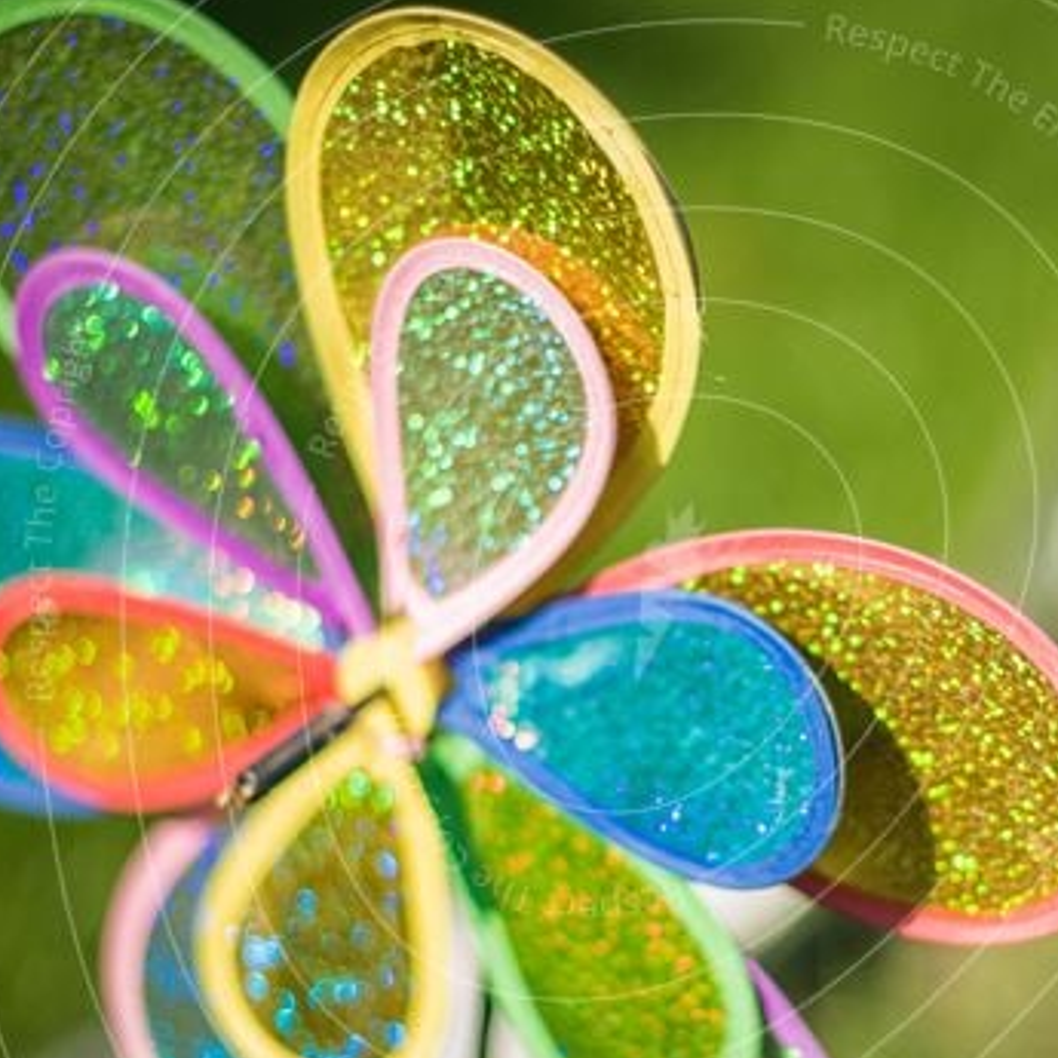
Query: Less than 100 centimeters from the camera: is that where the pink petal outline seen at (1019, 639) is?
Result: yes
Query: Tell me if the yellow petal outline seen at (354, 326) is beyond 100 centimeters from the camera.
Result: no
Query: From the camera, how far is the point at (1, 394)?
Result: 65.8 centimeters
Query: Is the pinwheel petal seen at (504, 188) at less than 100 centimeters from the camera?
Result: yes
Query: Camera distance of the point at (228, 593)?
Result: 64.3 centimeters
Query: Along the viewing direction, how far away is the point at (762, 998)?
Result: 66.4 centimeters
